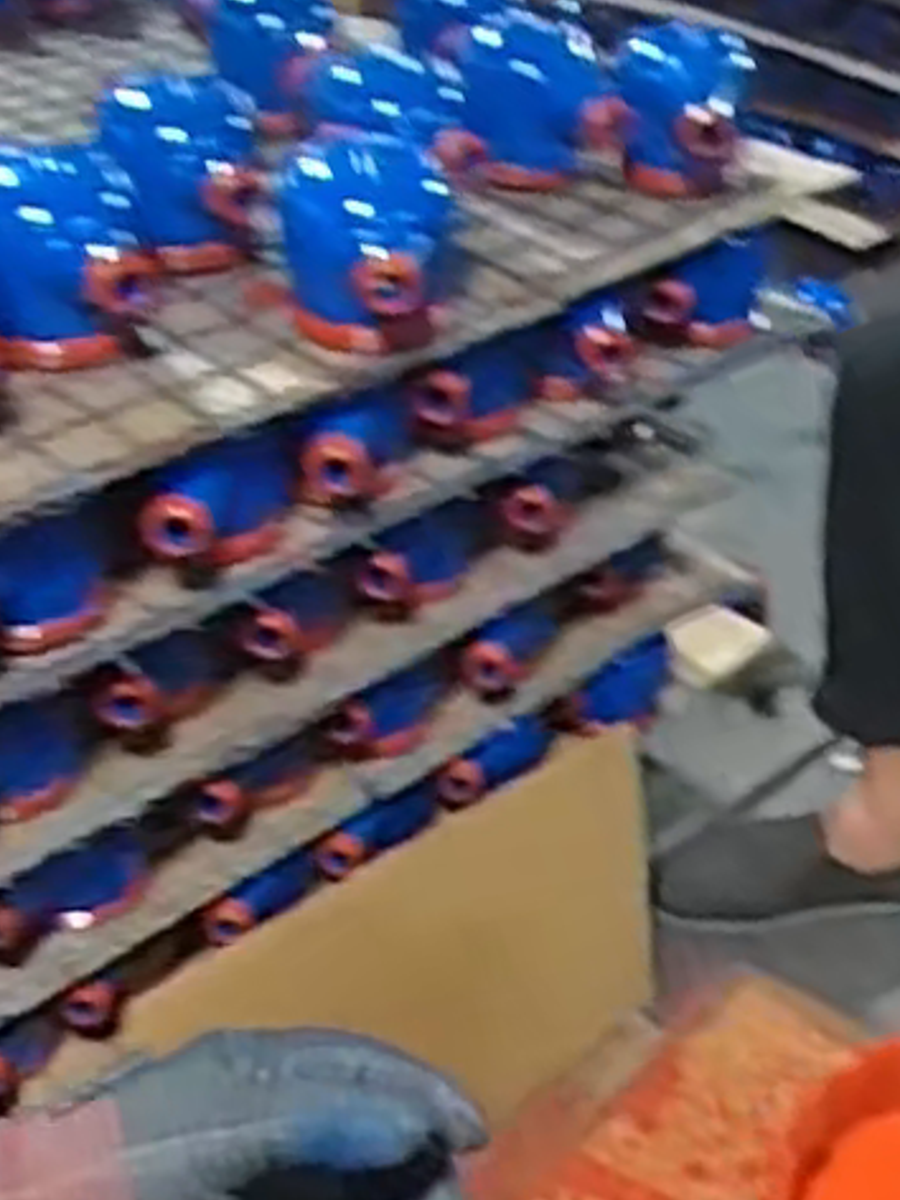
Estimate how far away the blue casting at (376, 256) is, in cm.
77.1
